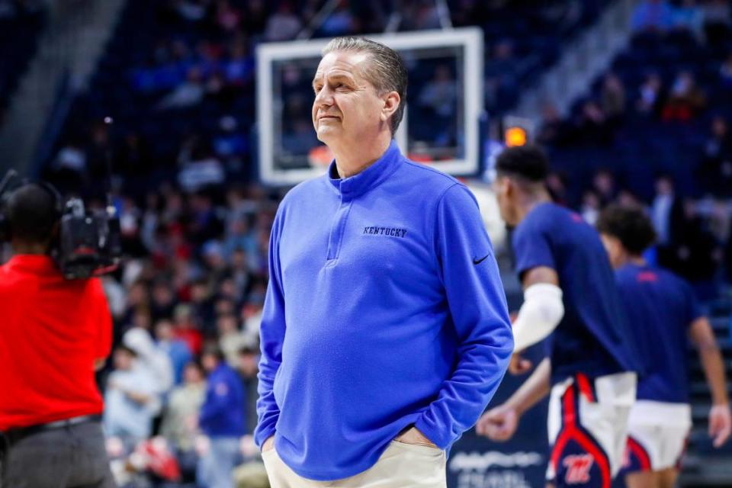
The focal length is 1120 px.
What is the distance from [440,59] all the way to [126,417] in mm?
4662

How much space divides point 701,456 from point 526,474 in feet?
10.9

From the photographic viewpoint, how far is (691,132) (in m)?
13.4

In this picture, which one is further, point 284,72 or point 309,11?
point 309,11

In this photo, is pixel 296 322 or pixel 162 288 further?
pixel 162 288

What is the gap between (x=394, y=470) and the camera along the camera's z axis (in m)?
2.92

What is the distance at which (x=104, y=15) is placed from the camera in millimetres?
19844

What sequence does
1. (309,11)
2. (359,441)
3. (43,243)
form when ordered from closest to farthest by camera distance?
(359,441)
(43,243)
(309,11)

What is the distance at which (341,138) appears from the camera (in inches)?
124

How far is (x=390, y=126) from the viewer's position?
3236 mm

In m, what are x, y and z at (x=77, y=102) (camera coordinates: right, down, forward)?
(-4.63, -2.27, 17.89)

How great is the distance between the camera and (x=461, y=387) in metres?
2.92

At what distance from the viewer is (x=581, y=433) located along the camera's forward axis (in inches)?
181

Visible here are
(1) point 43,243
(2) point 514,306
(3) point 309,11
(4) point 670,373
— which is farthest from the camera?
(3) point 309,11

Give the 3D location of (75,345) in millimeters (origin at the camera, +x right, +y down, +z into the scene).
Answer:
(-1122, 390, 4305)

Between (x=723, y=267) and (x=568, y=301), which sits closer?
(x=568, y=301)

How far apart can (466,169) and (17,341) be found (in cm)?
469

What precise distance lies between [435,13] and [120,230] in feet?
23.3

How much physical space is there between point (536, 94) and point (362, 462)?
13094mm

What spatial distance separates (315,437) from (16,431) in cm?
169

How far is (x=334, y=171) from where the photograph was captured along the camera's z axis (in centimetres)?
333

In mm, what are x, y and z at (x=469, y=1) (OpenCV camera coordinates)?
(1594, -3746, 17219)

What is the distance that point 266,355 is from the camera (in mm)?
3406
